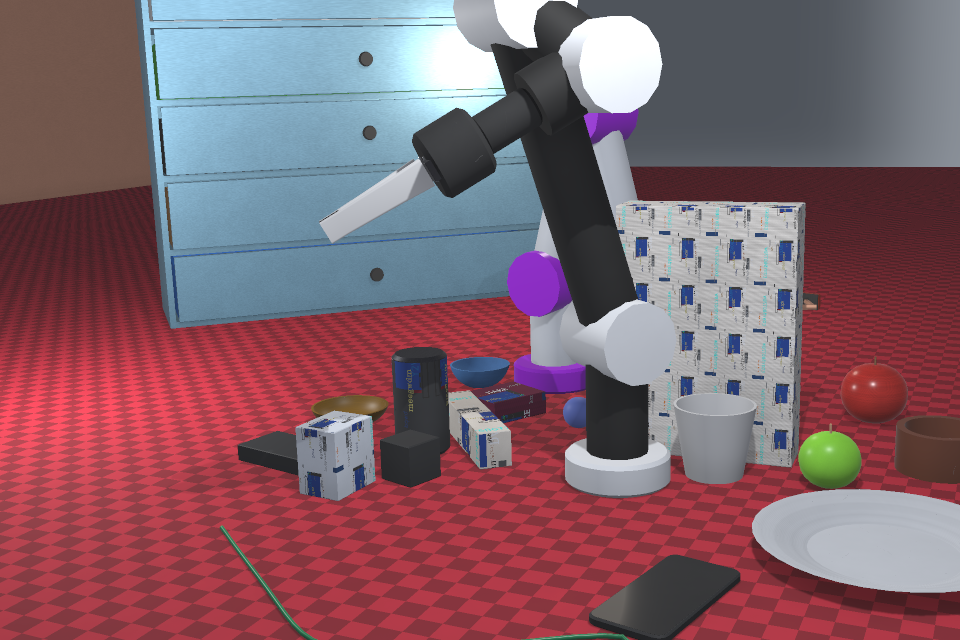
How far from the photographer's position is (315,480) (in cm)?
119.4

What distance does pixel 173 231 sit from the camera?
2.060 metres

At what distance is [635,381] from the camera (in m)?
1.150

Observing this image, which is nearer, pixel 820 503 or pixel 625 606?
pixel 625 606

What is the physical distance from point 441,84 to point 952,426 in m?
1.258

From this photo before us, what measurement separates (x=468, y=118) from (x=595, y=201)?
0.173 m

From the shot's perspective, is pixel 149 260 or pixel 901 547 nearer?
pixel 901 547

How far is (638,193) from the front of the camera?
441.0 centimetres

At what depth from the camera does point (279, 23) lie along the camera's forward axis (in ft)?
6.780

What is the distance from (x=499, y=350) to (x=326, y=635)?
985 mm

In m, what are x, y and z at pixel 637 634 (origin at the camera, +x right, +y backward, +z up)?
(0.123, -0.866, -0.246)

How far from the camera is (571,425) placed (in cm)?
140.3

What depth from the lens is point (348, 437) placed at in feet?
3.907

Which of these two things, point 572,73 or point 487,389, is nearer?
point 572,73

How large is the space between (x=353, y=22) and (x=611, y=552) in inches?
54.45

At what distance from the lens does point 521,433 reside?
139.7 centimetres

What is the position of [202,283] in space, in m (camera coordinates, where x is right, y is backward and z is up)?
(-0.526, -2.095, 0.069)
